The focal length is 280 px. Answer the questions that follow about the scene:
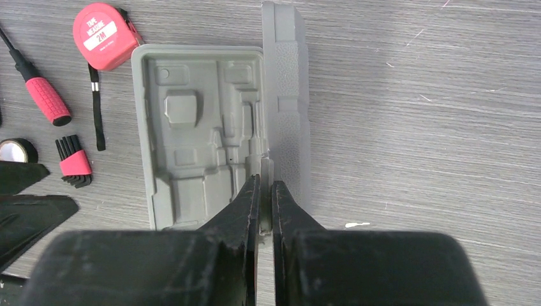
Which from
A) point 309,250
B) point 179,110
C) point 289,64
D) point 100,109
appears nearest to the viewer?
point 309,250

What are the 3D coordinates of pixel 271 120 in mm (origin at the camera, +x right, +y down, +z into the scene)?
(0, -18, 144)

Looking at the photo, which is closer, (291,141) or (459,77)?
(291,141)

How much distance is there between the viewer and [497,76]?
25.8 cm

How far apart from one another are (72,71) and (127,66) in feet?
0.223

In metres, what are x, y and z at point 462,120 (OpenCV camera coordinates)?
(0.187, -0.033, 0.268)

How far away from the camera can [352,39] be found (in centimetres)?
26.8

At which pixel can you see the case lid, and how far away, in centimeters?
(284, 96), 14.3 centimeters

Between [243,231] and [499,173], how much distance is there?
304mm

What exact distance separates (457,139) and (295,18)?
222 millimetres

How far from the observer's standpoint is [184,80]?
0.212 m

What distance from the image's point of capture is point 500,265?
28.6 cm

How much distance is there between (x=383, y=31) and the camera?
0.863 ft

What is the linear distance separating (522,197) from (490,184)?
1.29 inches

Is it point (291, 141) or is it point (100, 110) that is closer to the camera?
point (291, 141)

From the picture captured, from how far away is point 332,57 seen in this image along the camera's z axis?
273 mm

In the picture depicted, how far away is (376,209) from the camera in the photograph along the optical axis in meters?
0.292

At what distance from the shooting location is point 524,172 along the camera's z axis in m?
0.269
